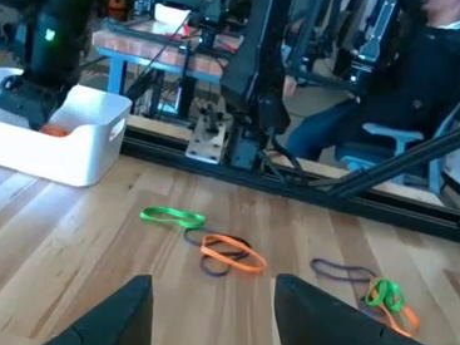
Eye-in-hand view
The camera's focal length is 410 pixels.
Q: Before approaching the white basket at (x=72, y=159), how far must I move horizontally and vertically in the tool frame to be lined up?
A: Left by 13.6 cm, down by 3.3 cm
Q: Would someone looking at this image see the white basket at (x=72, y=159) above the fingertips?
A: Yes
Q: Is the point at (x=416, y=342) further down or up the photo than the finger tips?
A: Down
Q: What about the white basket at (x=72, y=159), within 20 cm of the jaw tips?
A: No
